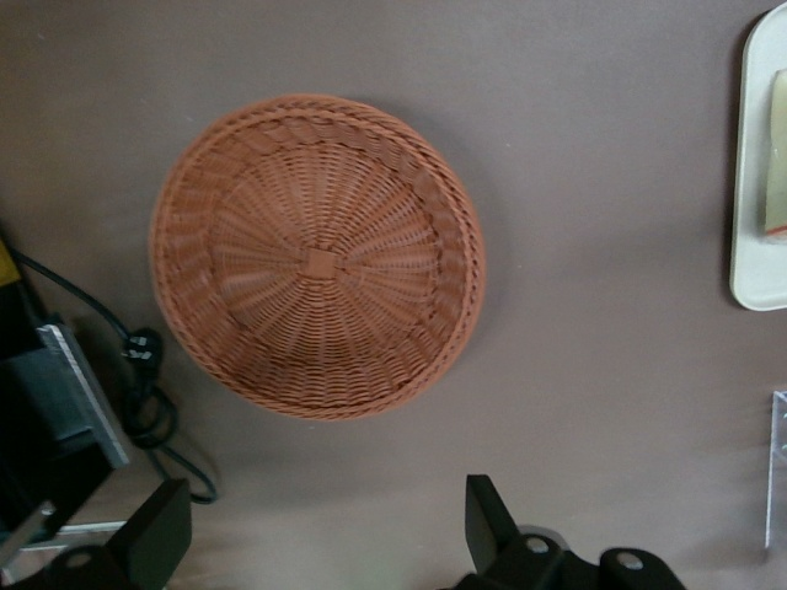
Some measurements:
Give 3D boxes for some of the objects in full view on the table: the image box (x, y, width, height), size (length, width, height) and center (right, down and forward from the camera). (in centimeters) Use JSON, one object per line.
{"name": "brown wicker basket", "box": [151, 95, 333, 325], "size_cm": [27.5, 27.3, 5.6], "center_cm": [-6.3, -2.9, 43.4]}

